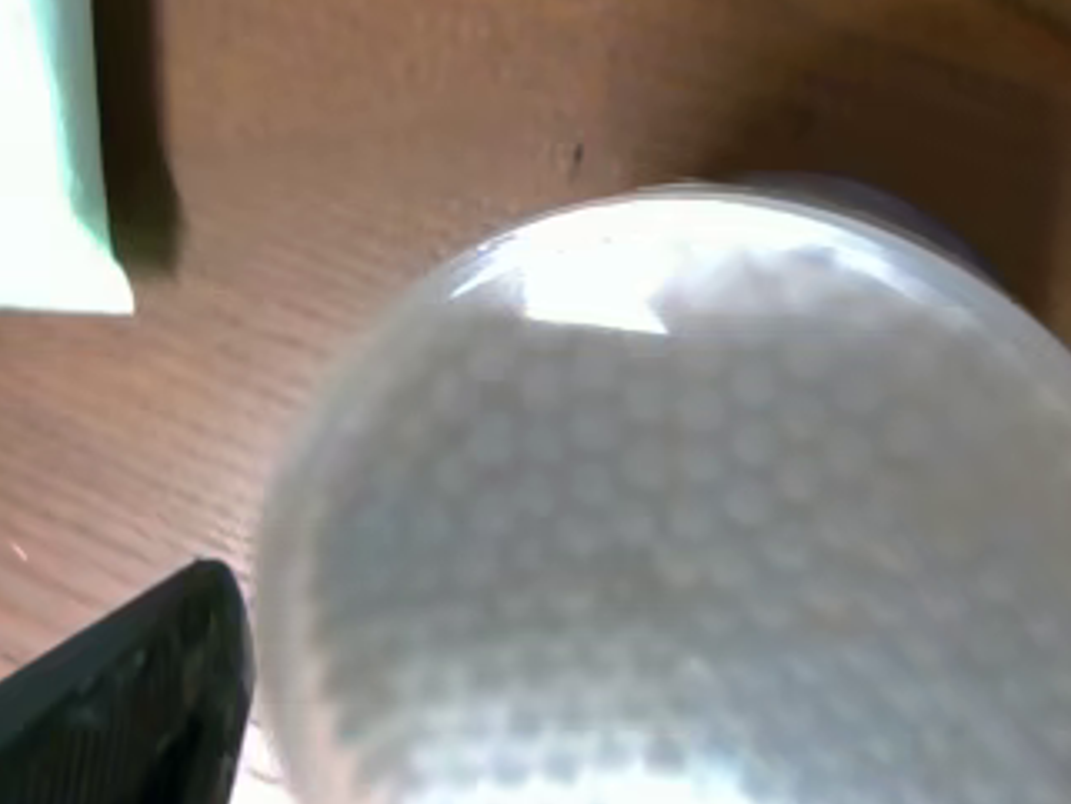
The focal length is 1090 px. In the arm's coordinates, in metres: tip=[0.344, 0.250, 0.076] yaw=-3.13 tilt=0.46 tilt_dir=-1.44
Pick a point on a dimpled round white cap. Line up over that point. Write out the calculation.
Dimpled round white cap: at (725, 578)
Spot straight below the gripper: (679, 652)
Error right in the image ≈ 0.004 m
Error up in the image ≈ 0.007 m
Image right, in the arm's axes = (cos(yaw), sin(yaw)) = (cos(-3.13), sin(-3.13)) = (-1.000, -0.012)
Image up, in the arm's axes = (-sin(yaw), cos(yaw)) = (0.012, -1.000)
Move = error right * image right + error up * image up = 0.004 * (-1.000, -0.012) + 0.007 * (0.012, -1.000) = (-0.004, -0.007) m
Target = tip + move = (0.344, 0.250) + (-0.004, -0.007) = (0.340, 0.243) m
Distance to move = sqrt((-0.004)^2 + (-0.007)^2) = 0.008 m
Lined up before moving (within 0.02 m)? 0.008 < 0.02, so yes
